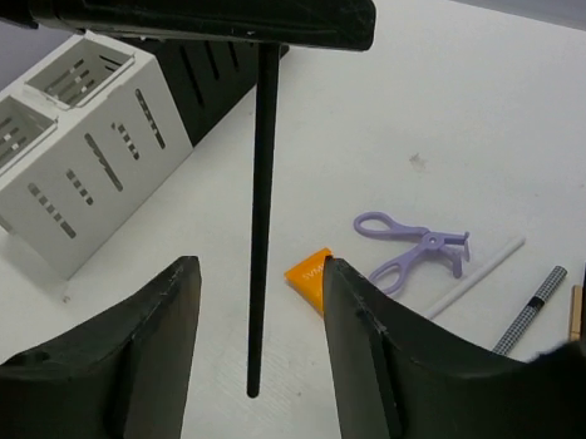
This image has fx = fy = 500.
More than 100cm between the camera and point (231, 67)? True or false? False
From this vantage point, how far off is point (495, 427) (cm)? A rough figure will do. Estimated at 5cm.
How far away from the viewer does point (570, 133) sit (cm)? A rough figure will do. It's 48cm away.
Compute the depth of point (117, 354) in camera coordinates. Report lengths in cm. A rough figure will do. 8cm or so.
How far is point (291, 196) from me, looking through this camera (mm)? About 478mm.
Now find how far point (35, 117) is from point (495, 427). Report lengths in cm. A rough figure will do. My estimate is 46cm.
